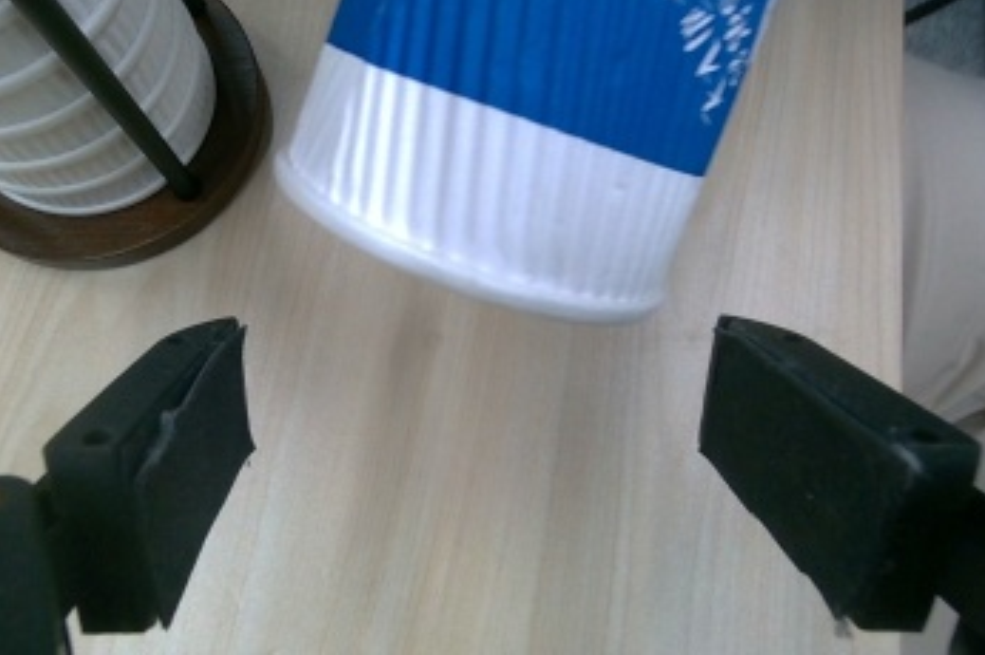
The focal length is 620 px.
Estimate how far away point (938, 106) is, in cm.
26.1
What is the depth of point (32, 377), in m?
0.185
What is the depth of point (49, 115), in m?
0.141
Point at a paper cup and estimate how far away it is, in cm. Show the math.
Pixel: (496, 152)
Edge pixels: (333, 25), (706, 164)
Span in the image = √((706 - 333)² + (164 - 25)²) = 398 px
Actual span ≈ 5.6 cm
Distance from the camera = focal length × actual span / span in the image = 620 × 5.6 / 398 = 8.7 cm
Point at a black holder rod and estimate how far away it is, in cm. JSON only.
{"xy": [123, 112], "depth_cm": 14.2}
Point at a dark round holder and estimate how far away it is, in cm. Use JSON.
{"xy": [115, 237], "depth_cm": 18.6}
